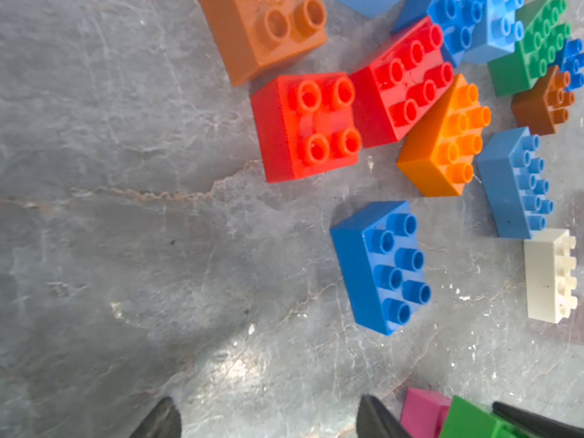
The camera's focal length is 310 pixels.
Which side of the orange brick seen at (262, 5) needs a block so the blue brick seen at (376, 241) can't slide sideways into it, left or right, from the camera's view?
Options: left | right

right

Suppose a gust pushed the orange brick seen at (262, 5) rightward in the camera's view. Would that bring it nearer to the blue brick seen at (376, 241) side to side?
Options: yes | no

yes

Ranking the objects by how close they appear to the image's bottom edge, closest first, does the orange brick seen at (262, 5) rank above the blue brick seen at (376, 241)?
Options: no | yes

no

